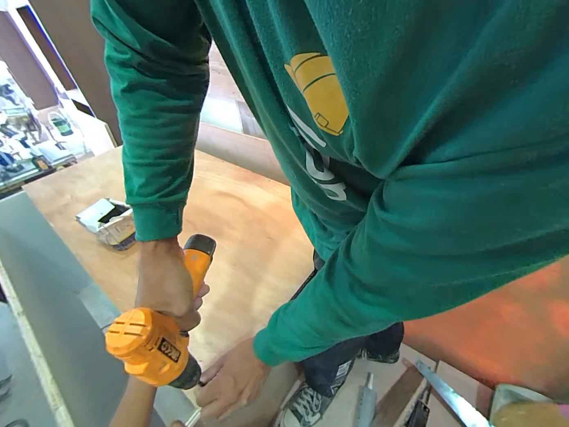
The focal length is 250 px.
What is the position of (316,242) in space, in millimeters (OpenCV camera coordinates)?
(64, 59, 492)

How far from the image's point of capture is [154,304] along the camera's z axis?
310 mm

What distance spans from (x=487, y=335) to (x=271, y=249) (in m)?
0.76

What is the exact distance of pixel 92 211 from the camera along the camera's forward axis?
0.71 metres

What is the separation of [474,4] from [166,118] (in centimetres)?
30.3

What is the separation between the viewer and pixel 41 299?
40.38 inches

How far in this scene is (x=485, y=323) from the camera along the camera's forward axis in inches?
30.57

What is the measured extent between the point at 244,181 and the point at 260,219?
0.724 ft

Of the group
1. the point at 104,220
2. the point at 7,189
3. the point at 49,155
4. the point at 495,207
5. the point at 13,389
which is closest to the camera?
the point at 495,207

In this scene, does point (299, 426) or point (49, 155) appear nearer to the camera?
point (299, 426)

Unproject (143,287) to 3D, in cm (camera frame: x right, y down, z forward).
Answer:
(-18.5, 9.7, 32.1)

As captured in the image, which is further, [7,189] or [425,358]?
[7,189]

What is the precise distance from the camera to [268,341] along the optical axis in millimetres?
406

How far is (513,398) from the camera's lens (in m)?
0.82

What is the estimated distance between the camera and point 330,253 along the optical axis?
0.46 m

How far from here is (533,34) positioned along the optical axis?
0.254 ft

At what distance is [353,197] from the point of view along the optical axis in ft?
1.01

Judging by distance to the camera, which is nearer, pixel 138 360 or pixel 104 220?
pixel 138 360

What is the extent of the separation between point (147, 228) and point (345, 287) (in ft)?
0.85

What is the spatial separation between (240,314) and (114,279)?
38.1 cm

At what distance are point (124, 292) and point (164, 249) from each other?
0.47 meters

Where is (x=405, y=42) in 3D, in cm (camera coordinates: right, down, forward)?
(5.2, -7.4, 10.6)

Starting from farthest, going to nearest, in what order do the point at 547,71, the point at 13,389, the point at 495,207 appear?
1. the point at 13,389
2. the point at 495,207
3. the point at 547,71
